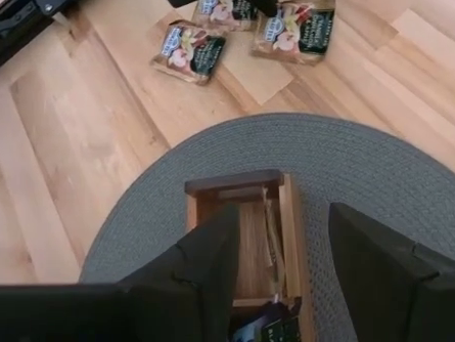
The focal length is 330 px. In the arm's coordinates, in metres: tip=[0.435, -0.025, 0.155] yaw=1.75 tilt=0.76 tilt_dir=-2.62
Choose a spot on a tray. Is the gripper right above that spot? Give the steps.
Tray: pixel (238, 195)
Spot straight below the gripper: (334, 253)
Error right in the picture ~ -0.062 m
Error up in the picture ~ 0.040 m
Picture right, in the arm's axes = (cos(yaw), sin(yaw)) = (cos(1.75), sin(1.75)) = (-0.178, 0.984)
Picture up, in the arm's axes = (-sin(yaw), cos(yaw)) = (-0.984, -0.178)
Move = error right * picture right + error up * picture up = -0.062 * (-0.178, 0.984) + 0.040 * (-0.984, -0.178) = (-0.028, -0.068) m
New position = tip + move = (0.435, -0.025) + (-0.028, -0.068) = (0.407, -0.093) m
Length of the move = sqrt((-0.028)**2 + (-0.068)**2) = 0.074 m
Lined up (within 0.02 m)? 0.074 >= 0.02, so no
